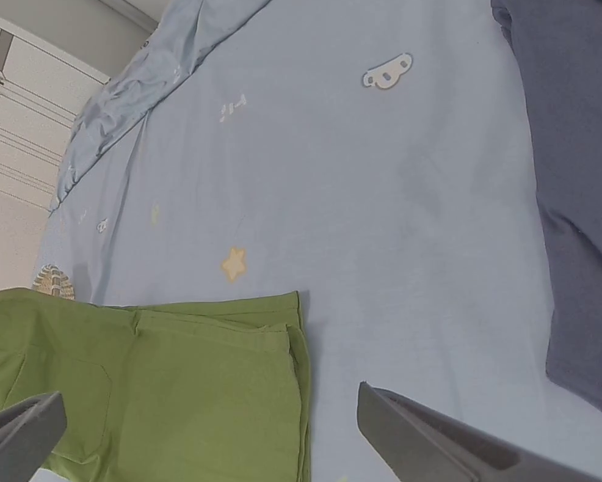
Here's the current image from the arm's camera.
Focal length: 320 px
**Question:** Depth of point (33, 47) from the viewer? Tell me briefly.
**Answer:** Looks like 85.7 cm.

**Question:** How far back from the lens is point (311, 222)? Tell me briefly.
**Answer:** Roughly 28.0 cm from the viewpoint.

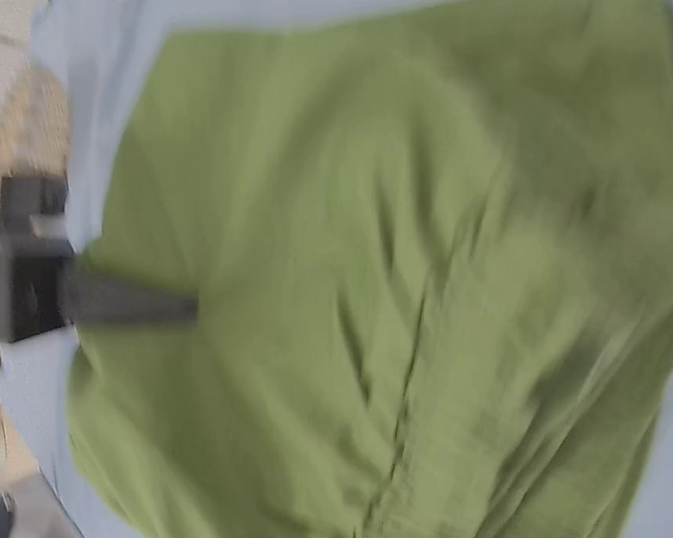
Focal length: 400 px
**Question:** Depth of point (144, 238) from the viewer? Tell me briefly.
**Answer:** Looks like 20.3 cm.

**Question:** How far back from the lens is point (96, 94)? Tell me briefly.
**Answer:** Roughly 38.8 cm from the viewpoint.

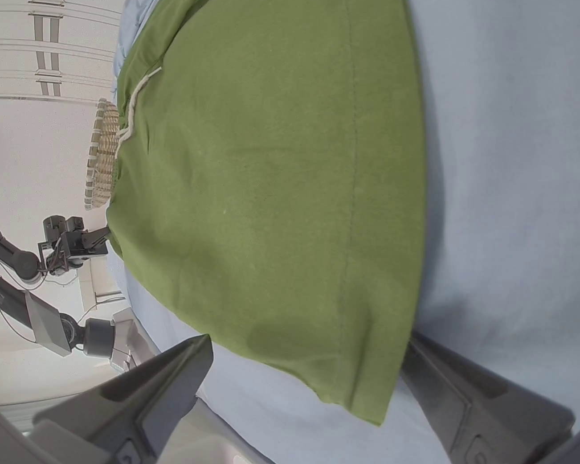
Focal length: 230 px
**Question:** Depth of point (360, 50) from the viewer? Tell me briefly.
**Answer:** Looks like 7.0 cm.

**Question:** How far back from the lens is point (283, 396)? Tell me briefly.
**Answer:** Roughly 11.2 cm from the viewpoint.

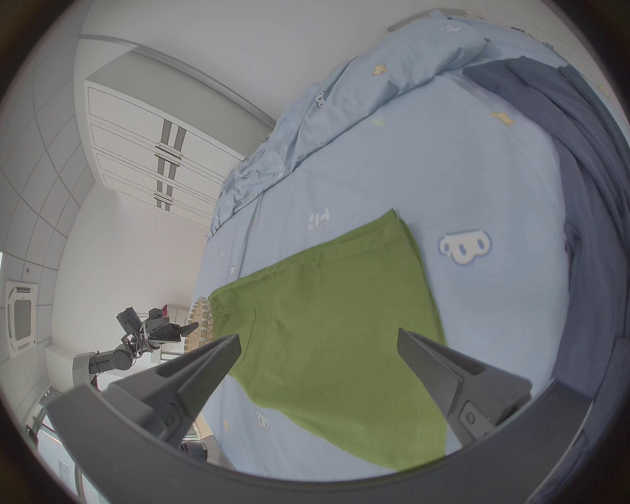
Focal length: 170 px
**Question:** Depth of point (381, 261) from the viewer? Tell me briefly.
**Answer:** Looks like 19.0 cm.

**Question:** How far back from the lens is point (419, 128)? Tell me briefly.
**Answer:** Roughly 20.5 cm from the viewpoint.

